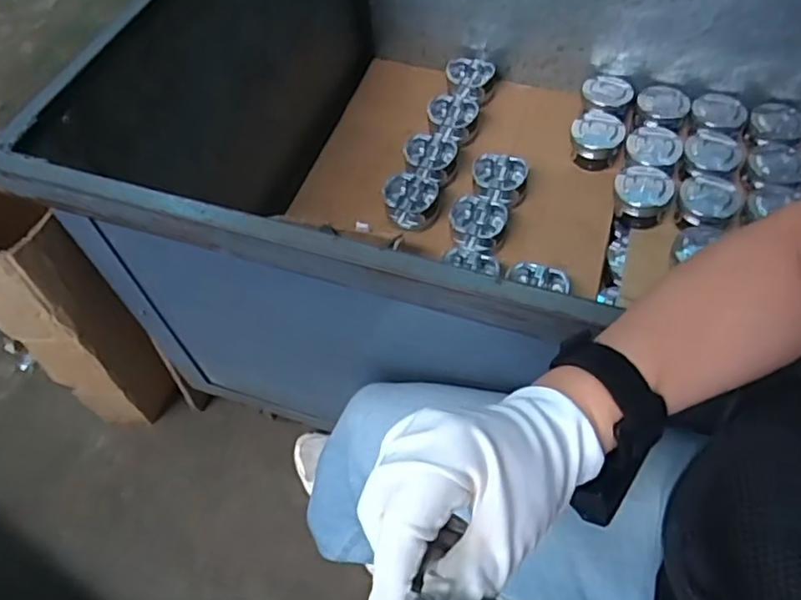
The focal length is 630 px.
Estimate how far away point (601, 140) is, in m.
0.989
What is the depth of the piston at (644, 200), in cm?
94.8
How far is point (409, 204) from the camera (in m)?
0.952
